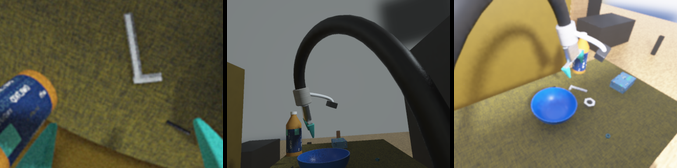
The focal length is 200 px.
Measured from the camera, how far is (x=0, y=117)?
0.545ft

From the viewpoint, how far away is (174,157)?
10.67 inches

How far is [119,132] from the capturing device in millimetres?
264

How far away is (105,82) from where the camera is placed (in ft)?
0.756

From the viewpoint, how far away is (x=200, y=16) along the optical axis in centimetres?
17.3

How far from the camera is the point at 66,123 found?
10.89 inches

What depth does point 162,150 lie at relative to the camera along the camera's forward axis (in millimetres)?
268
